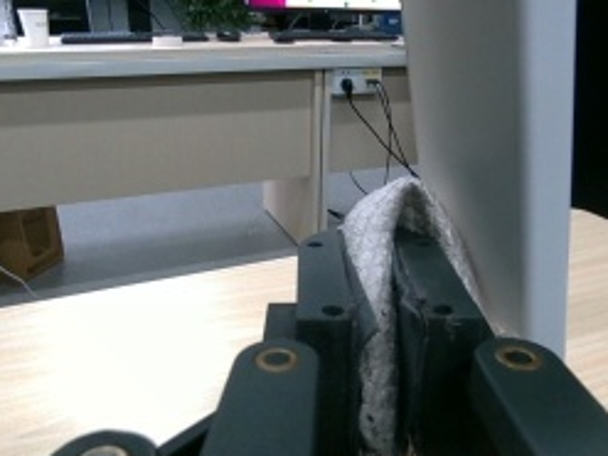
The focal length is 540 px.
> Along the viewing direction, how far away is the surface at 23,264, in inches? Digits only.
70.9
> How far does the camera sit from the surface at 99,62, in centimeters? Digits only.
142.9
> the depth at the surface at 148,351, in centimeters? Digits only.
40.6
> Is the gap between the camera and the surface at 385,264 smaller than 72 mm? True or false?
false
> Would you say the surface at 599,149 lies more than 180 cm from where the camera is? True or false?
false
